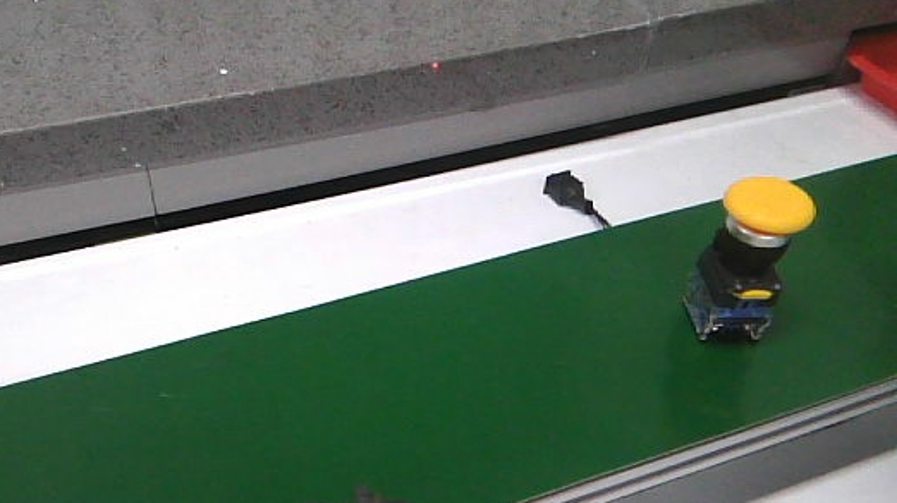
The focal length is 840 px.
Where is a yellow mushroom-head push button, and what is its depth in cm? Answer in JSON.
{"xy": [734, 284], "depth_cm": 39.0}
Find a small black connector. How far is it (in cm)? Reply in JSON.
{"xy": [562, 184], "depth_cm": 60.8}
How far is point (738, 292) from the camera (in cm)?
39.0
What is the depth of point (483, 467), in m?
0.366
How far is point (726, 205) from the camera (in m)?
0.378
